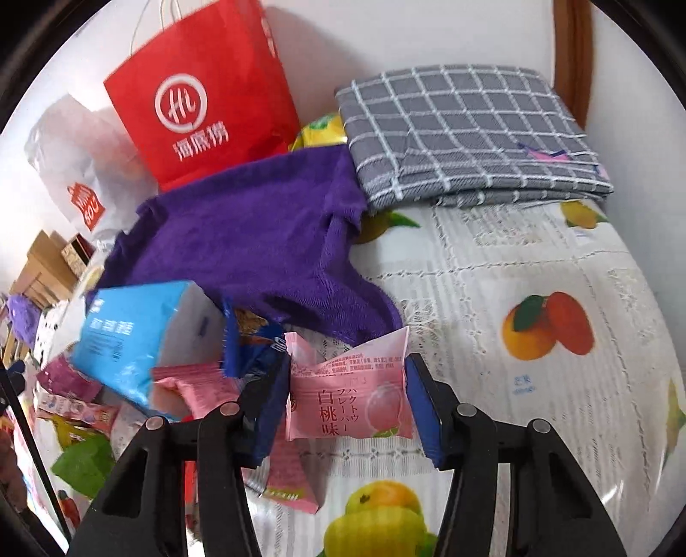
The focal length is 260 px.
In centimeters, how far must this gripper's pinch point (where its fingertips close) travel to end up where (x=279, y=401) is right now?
5.0

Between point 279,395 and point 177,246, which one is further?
point 177,246

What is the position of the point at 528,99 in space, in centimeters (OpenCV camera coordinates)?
(25.3, -27.2, 23.1)

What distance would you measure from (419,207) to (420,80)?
208mm

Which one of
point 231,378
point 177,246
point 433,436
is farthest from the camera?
point 177,246

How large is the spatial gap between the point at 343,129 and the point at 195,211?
9.00 inches

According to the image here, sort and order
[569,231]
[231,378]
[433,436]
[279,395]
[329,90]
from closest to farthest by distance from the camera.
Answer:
[433,436] < [279,395] < [231,378] < [569,231] < [329,90]

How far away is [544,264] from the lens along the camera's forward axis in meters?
0.172

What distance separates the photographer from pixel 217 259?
0.797ft

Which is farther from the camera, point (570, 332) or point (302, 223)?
point (302, 223)

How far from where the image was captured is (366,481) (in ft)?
0.380

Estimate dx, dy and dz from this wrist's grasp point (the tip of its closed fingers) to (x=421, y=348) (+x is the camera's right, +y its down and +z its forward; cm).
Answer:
(4.4, -0.2, 2.7)

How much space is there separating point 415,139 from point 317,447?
0.936ft

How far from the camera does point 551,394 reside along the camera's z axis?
4.62 inches

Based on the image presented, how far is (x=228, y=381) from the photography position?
0.121 meters

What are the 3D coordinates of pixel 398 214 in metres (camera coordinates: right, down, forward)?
(0.045, -0.069, 0.227)

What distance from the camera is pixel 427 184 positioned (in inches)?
8.11

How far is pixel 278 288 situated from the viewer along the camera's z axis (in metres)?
0.158

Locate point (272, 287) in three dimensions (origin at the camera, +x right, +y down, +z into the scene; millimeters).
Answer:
(-47, -3, 160)

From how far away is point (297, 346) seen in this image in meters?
0.112

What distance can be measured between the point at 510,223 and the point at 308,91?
339 mm

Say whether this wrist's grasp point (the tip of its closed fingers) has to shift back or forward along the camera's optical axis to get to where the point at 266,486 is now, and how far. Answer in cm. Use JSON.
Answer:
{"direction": "back", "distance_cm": 3.2}

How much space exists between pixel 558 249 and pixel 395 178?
0.530 feet

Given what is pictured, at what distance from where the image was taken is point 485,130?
0.240m

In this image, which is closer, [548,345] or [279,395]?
[279,395]

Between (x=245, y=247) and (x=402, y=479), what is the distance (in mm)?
233

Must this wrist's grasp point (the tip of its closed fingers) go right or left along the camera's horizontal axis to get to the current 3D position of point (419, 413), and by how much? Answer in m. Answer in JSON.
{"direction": "right", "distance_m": 0.023}
